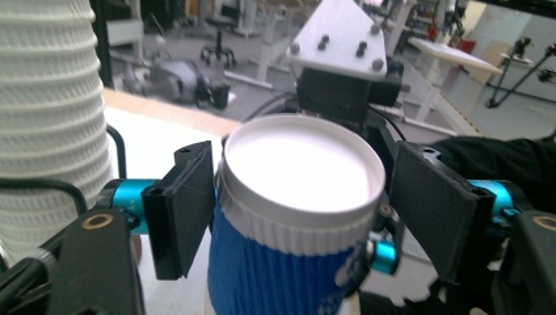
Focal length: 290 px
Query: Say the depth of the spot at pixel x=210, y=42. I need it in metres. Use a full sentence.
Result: The range from the camera to the spot at pixel x=210, y=42 is 3.6 m.
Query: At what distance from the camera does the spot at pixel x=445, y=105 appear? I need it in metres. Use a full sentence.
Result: The z-distance from the camera to the spot at pixel x=445, y=105 is 3.1 m.
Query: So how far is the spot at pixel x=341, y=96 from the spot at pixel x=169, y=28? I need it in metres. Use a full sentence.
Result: A straight line from the spot at pixel x=341, y=96 to the spot at pixel x=169, y=28 would be 4.2 m long.
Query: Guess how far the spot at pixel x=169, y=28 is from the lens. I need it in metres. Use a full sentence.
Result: The estimated depth of the spot at pixel x=169, y=28 from the camera is 3.7 m.
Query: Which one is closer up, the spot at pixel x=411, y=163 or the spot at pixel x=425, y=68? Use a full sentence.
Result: Out of the spot at pixel x=411, y=163 and the spot at pixel x=425, y=68, closest to the camera is the spot at pixel x=411, y=163.
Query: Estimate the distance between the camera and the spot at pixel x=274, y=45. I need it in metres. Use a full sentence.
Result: The spot at pixel x=274, y=45 is at a depth of 2.9 m.
